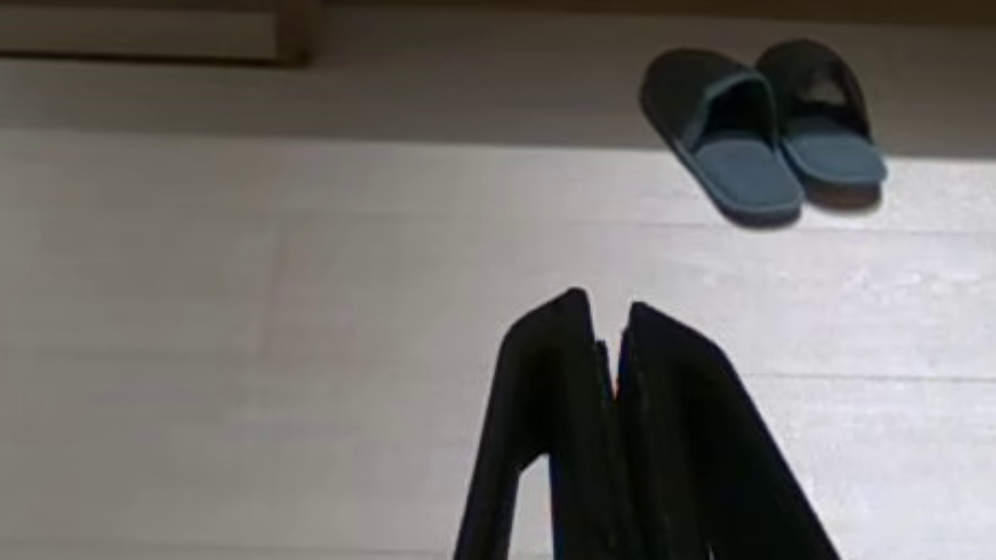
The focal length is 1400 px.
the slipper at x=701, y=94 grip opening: 4.2 inches
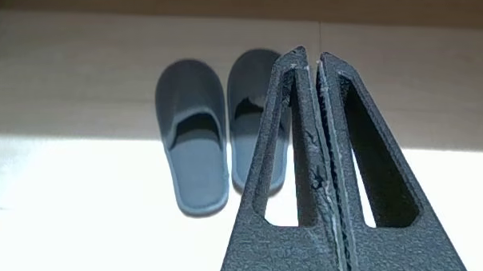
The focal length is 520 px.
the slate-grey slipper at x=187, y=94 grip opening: 3.8 inches
